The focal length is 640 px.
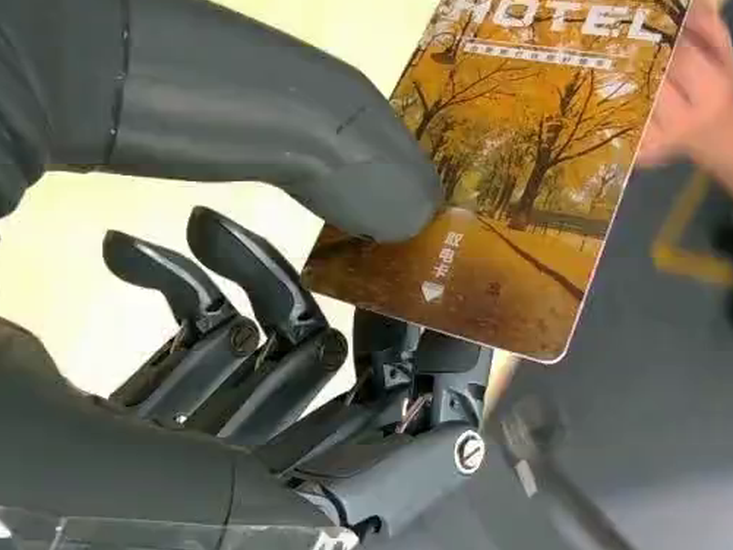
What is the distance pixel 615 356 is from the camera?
2.062 meters

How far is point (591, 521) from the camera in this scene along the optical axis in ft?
5.757

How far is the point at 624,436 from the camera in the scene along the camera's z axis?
231.4 cm

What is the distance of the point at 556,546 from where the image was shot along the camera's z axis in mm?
1245

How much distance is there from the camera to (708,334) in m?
2.234

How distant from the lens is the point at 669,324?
2.107 m
